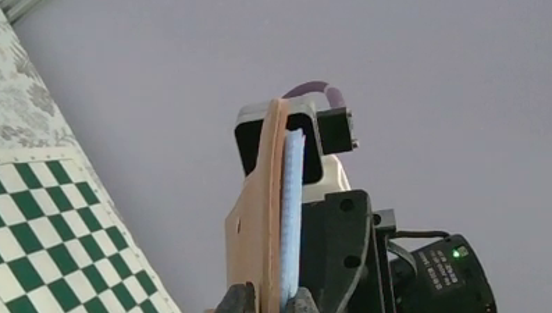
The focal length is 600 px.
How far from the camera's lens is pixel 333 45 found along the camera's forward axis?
0.868m

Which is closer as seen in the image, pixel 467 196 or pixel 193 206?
pixel 467 196

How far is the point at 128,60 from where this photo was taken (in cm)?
93.2

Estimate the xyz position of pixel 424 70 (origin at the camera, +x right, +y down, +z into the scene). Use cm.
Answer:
(20.4, -11.6, 83.9)

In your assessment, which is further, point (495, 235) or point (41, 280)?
point (495, 235)

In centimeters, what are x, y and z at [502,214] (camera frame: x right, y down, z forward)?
(30.8, 8.0, 80.6)

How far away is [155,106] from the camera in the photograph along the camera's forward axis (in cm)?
91.8

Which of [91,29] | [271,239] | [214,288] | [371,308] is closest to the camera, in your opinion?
[271,239]

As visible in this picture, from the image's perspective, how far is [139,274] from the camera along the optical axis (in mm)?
816

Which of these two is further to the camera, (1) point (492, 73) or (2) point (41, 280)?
(1) point (492, 73)

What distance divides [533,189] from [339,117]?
1.905 ft

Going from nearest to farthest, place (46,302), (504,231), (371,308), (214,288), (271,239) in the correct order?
1. (271,239)
2. (371,308)
3. (46,302)
4. (504,231)
5. (214,288)

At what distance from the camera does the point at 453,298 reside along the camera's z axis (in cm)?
34.2

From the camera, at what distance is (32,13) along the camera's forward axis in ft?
3.179

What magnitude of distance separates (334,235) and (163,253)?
66.8cm

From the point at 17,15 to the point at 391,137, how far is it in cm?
61.0

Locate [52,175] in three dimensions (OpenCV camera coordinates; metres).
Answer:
(-0.289, 0.026, 0.772)

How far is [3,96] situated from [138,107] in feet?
0.648

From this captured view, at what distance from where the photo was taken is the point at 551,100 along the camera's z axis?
31.58 inches

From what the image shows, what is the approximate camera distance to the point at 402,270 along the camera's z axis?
1.149 ft

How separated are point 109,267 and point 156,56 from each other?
1.106ft

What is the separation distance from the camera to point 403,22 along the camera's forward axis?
0.849 metres

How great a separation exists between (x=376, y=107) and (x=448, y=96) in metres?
0.099
